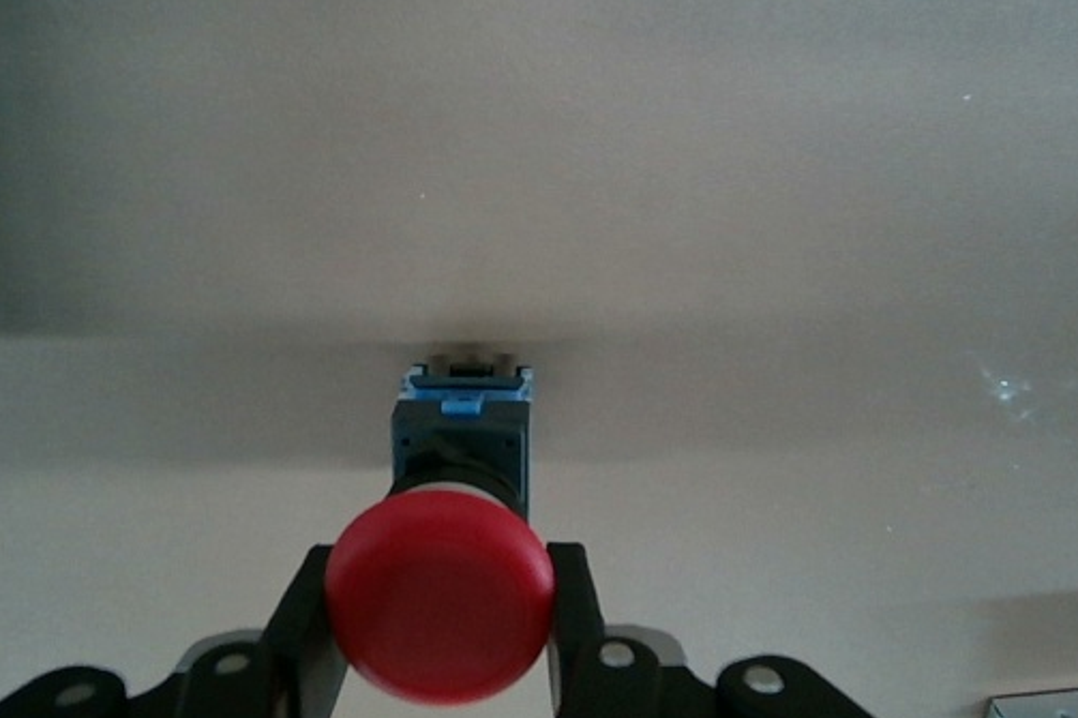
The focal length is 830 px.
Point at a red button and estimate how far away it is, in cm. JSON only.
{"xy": [438, 577], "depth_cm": 13.5}
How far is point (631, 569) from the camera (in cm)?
25.4
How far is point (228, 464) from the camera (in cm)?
22.5
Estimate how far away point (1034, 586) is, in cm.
27.2
